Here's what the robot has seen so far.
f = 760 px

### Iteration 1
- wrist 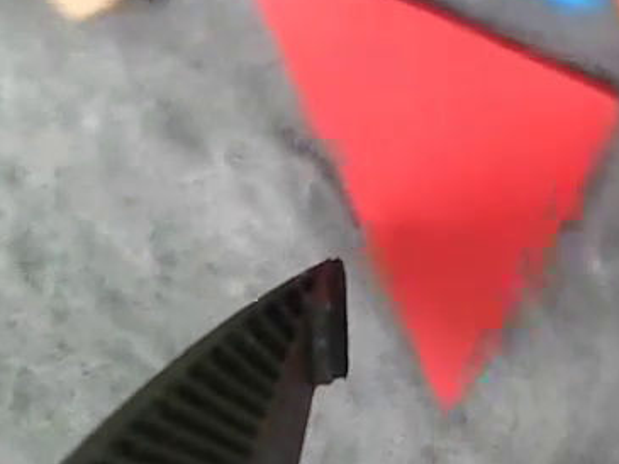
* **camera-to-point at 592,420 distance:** 160 millimetres

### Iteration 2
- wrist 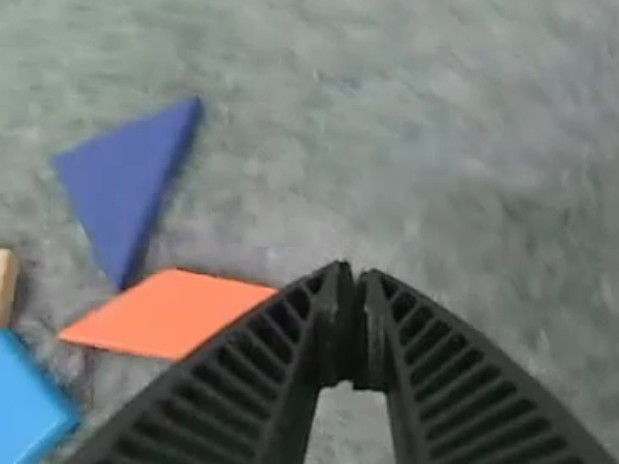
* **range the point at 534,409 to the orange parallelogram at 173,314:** 153 millimetres
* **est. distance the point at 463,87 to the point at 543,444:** 192 millimetres
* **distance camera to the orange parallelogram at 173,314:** 233 millimetres

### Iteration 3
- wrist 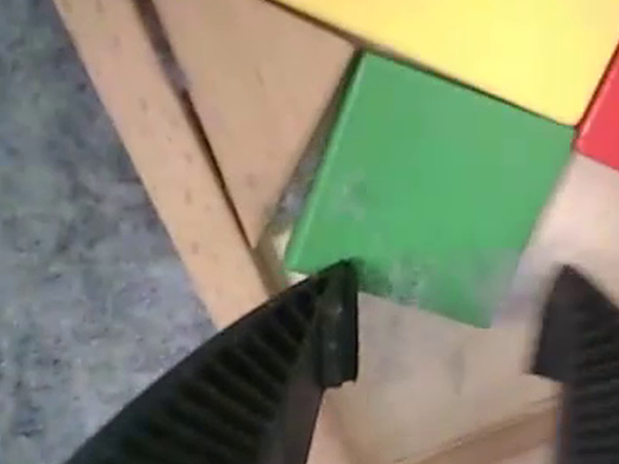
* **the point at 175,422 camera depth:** 96 millimetres
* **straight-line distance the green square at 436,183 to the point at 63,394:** 72 millimetres
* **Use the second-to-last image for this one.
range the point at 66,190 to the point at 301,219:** 71 millimetres
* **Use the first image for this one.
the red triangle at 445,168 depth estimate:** 128 millimetres
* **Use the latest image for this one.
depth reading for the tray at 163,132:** 115 millimetres
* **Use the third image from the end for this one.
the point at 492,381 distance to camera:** 157 millimetres
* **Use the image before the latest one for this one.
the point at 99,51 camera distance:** 270 millimetres
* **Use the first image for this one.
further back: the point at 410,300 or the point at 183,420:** the point at 410,300
